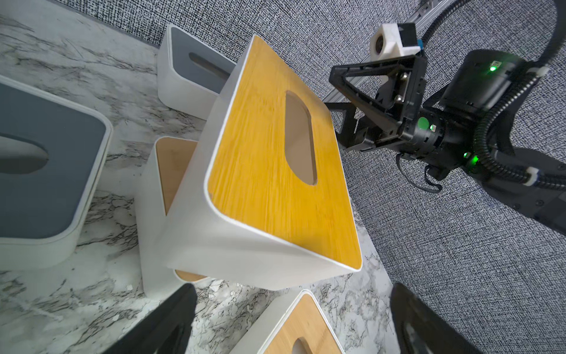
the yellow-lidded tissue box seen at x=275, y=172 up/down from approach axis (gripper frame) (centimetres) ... up 3.3
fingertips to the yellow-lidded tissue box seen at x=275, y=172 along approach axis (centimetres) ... 5.8
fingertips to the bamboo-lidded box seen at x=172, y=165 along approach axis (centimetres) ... 10.1
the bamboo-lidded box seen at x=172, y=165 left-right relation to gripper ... left
